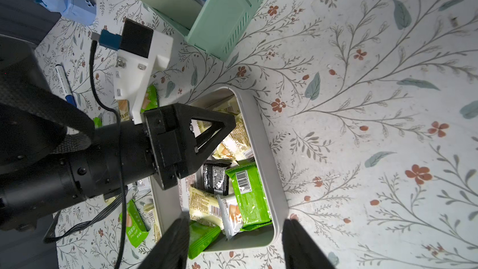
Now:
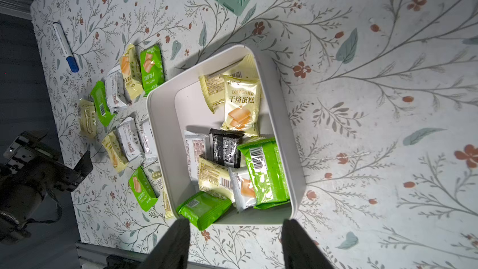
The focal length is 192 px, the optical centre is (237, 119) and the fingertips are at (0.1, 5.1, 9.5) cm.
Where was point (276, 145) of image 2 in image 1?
[258, 170]
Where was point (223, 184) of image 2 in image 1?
[212, 211]
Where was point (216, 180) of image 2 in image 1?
[206, 208]
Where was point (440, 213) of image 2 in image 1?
[403, 227]
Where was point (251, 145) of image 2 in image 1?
[237, 169]
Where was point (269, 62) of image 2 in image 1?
[250, 99]
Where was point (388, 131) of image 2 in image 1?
[352, 155]
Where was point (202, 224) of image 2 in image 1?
[192, 252]
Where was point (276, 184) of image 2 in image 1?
[260, 205]
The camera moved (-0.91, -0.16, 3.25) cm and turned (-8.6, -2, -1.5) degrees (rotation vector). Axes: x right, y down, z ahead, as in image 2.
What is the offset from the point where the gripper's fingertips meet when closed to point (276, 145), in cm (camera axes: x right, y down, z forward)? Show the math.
In image 1: (258, 170)
Lens distortion: small
Without the rotation = (258, 170) rotated by (8.6, 2, 1.5) degrees = (263, 141)
Parallax in x = 263 - 276 = -13 px
Pixels from centre = 263 - 237 = 26 px
Depth = (focal length * move right - pixels from centre * move ahead) / parallax = (192 * (-0.91) - 26 * 3.25) / (-13) = (-174.72 - 84.5) / (-13) = -259.22 / (-13) = 19.9 cm
Right of the camera ~ 4.1 cm
Down from the camera ~ 2.5 cm
Offset = (right, down, depth) - fingertips = (4.1, 2.5, 19.9) - (0.1, 5.1, 9.5) = (4.0, -2.6, 10.4) cm
Between the fingers? no
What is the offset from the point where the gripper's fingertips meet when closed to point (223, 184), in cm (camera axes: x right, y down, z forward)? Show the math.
In image 1: (212, 211)
Lens distortion: small
Without the rotation = (212, 211) rotated by (8.6, 2, 1.5) degrees = (218, 177)
Parallax in y = 177 - 184 = -7 px, too small to triangulate
Estimated depth ~ 26.2 cm
Right of the camera ~ -1.9 cm
Down from the camera ~ 8.2 cm
Offset = (right, down, depth) - fingertips = (-1.9, 8.2, 26.2) - (0.1, 5.1, 9.5) = (-2.0, 3.1, 16.7) cm
Between the fingers? no
